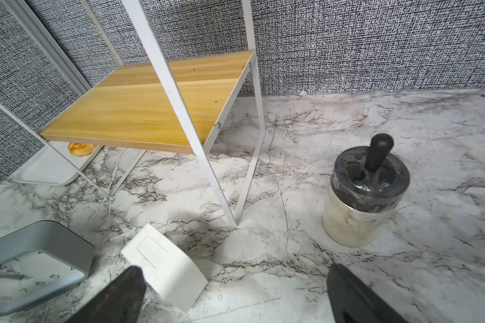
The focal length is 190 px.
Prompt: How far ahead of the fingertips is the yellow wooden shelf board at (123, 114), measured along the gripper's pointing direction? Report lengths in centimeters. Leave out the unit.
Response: 20.4

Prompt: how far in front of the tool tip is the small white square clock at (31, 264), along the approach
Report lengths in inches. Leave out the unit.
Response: 4.5

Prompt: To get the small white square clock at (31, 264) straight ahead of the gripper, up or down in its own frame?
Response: down

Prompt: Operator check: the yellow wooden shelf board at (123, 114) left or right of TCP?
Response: left

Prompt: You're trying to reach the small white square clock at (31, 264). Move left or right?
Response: left

